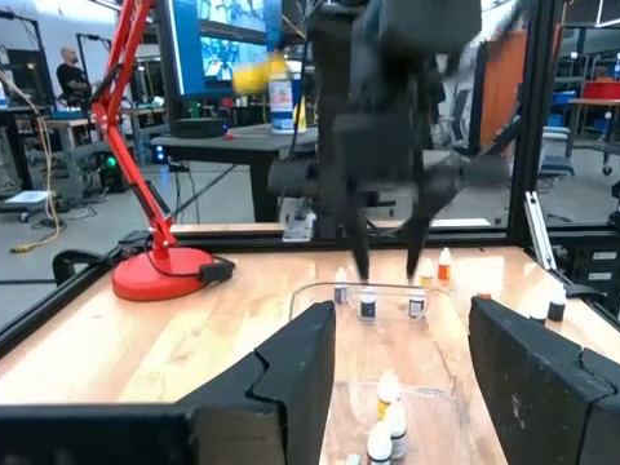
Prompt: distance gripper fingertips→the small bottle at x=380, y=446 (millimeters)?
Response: 272 millimeters

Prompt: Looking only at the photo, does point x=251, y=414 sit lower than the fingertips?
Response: yes

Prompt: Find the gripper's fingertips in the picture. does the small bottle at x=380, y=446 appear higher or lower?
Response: lower

